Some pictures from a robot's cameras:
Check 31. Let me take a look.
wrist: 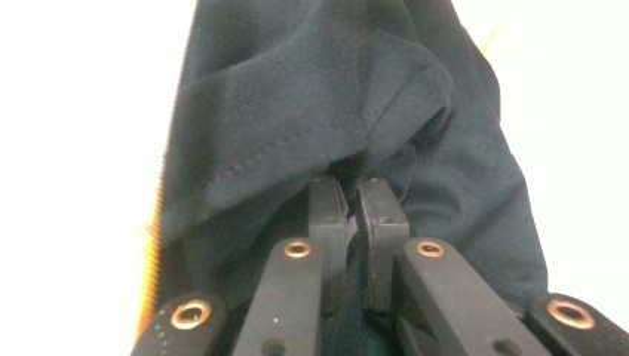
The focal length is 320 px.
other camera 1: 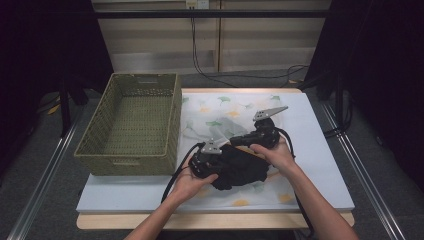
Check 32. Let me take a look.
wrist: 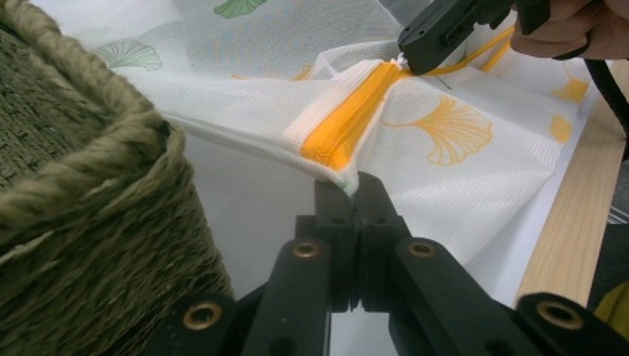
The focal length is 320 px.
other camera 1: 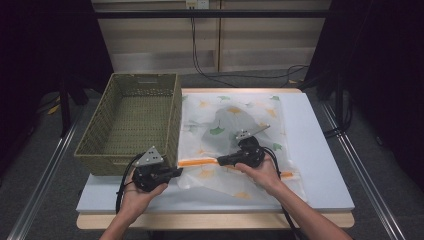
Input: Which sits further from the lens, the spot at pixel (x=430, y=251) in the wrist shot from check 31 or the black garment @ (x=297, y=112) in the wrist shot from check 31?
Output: The black garment @ (x=297, y=112) in the wrist shot from check 31.
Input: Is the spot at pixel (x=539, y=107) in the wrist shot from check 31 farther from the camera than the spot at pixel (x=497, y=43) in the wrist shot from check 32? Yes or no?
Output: No.
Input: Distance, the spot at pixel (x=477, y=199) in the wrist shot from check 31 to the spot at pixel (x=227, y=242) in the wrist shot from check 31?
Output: 0.104 meters.
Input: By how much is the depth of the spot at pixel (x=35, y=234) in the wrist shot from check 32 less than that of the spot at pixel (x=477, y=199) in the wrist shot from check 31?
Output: 0.092 meters.
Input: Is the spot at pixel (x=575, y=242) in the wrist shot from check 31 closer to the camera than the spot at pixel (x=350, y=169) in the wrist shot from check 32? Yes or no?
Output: No.
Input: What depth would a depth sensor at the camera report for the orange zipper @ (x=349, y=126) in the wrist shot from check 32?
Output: 0.128 meters.
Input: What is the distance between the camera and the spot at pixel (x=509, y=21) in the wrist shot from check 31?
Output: 0.259 meters.
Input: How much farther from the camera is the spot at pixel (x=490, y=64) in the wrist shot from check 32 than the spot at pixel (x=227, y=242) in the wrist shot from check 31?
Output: 0.183 meters.
